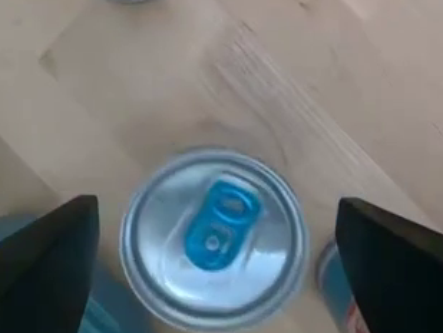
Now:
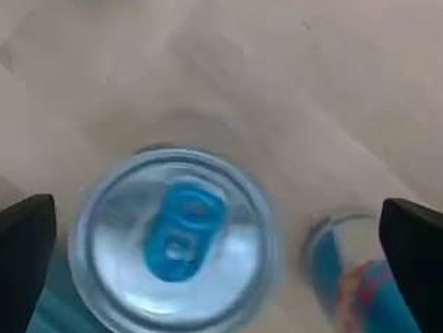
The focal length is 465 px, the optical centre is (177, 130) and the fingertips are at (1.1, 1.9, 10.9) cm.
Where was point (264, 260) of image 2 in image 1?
[293, 256]
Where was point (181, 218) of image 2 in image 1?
[220, 214]
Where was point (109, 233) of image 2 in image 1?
[154, 224]
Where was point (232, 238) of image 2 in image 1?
[265, 235]
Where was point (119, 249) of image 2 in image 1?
[162, 239]
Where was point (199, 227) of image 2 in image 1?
[236, 223]
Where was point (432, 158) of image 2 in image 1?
out of view
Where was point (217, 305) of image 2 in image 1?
[248, 295]
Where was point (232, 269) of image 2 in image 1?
[264, 262]
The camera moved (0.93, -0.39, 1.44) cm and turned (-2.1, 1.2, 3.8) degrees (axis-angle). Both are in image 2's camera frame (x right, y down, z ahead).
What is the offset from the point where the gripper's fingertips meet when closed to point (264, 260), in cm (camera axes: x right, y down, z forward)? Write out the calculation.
Match in image 1: (293, 256)
Lens distortion: small
Corrected for the turn = (293, 256) rotated by (2.1, -1.2, -3.8) degrees = (289, 230)
Shift in y = 230 - 260 = -30 px
Pixels from centre = 230 - 130 = 100 px
Depth = (focal length · move down - pixels from centre · move ahead) / shift = (465 · (-0.39) - 100 · 1.44) / (-30) = (-181.35 - 144) / (-30) = -325.35 / (-30) = 10.8 cm
Right of the camera = (x - centre x) · depth / focal length = (264 - 177) · 10.8 / 465 = 2.0 cm
Down from the camera = (y - centre y) · depth / focal length = (260 - 130) · 10.8 / 465 = 3.0 cm
Offset = (right, down, depth) - fingertips = (2.0, 3.0, 10.8) - (1.1, 1.9, 10.9) = (0.9, 1.1, -0.1) cm
Between the fingers? maybe
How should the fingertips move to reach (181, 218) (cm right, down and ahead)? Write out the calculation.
Match in image 1: (220, 214)
Lens distortion: small
Corrected for the turn = (220, 214) rotated by (2.1, -1.2, -3.8) degrees = (215, 194)
Shift in x = 215 - 181 = 34 px
Pixels from centre = 215 - 177 = 38 px
Depth = (focal length · move right - pixels from centre · move ahead) / shift = (465 · 0.93 - 38 · 1.44) / 34 = (432.45 - 54.72) / 34 = 377.73 / 34 = 11.1 cm
Right of the camera = (x - centre x) · depth / focal length = (181 - 177) · 11.1 / 465 = 0.1 cm
Down from the camera = (y - centre y) · depth / focal length = (218 - 130) · 11.1 / 465 = 2.1 cm
Offset = (right, down, depth) - fingertips = (0.1, 2.1, 11.1) - (1.1, 1.9, 10.9) = (-1.0, 0.2, 0.2) cm
Between the fingers? yes
